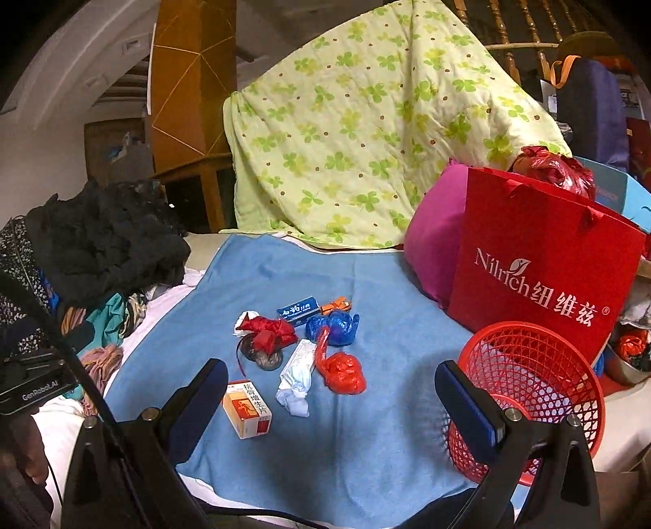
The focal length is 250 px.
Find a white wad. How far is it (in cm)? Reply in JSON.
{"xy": [238, 323], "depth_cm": 51.0}
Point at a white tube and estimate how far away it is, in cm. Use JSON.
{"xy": [295, 377], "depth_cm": 37.0}
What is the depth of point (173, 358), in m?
0.456
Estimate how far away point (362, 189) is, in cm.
101.5
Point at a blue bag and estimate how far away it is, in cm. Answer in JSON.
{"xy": [334, 326], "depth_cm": 43.9}
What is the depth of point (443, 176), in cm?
64.6
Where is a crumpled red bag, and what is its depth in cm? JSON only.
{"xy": [342, 372], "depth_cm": 35.8}
